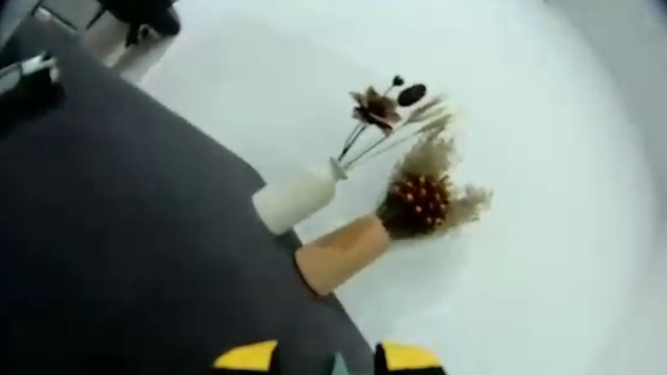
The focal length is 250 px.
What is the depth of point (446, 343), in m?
0.499
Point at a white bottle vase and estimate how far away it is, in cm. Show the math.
Position in the image: (283, 203)
Edges: (292, 179), (314, 212)
Apparent size = sqrt((314 - 292)**2 + (212 - 179)**2) = 40 px
True size ~ 5.8 cm
Distance = focal length * true size / apparent size = 250 * 5.8 / 40 = 36.2 cm
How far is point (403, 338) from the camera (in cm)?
50.7
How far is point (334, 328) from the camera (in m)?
0.354
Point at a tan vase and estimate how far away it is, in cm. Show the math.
Position in the image: (331, 259)
Edges: (330, 233), (356, 272)
Apparent size = sqrt((356 - 330)**2 + (272 - 233)**2) = 47 px
True size ~ 7.1 cm
Distance = focal length * true size / apparent size = 250 * 7.1 / 47 = 37.8 cm
